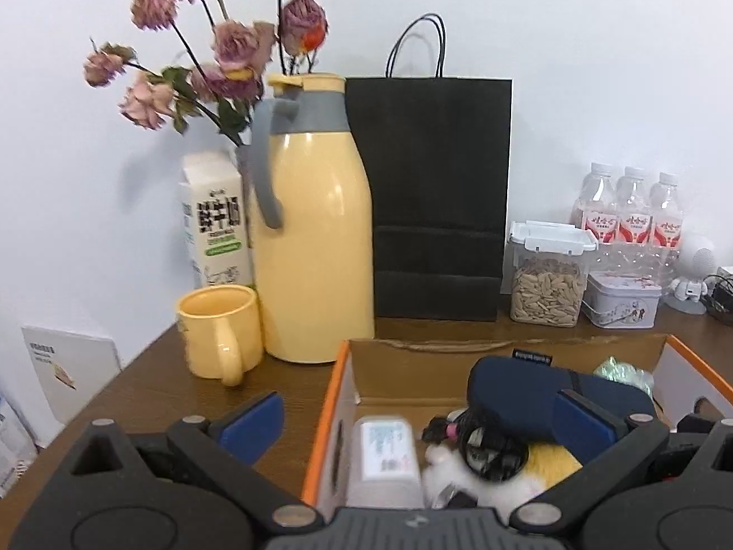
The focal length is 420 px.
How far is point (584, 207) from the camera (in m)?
0.612
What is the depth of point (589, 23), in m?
0.526
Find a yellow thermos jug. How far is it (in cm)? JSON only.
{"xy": [310, 195], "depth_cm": 40.1}
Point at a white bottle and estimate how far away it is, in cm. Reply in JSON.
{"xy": [593, 213], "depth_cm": 59.3}
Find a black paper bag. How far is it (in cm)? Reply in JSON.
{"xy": [431, 139], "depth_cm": 51.2}
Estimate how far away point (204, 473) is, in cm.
6.9
